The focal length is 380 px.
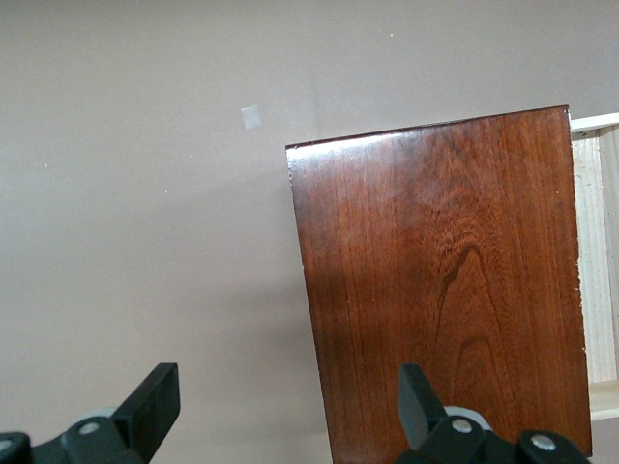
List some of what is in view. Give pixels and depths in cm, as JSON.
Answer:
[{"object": "drawer", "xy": [600, 251], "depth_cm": 43.0}]

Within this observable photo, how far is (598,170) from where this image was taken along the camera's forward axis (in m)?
0.421

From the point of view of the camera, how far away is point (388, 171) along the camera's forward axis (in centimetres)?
33.8

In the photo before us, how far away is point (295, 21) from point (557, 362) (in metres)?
0.524

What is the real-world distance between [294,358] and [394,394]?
0.246m

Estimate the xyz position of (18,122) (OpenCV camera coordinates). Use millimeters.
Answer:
(-434, -168, 549)

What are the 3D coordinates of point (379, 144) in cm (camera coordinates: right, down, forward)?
(6.0, -8.2, 33.6)

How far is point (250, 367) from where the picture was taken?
22.99 inches

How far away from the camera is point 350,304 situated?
0.352 meters

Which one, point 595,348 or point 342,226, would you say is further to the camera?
point 595,348

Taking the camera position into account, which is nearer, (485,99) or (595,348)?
(595,348)

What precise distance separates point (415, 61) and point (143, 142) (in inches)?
16.12

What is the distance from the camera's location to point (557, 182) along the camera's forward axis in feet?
1.102

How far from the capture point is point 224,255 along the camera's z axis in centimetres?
56.5

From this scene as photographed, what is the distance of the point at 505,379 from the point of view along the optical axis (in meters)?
0.358

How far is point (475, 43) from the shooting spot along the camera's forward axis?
20.56 inches

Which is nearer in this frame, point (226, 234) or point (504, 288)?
point (504, 288)

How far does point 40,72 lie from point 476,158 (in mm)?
605
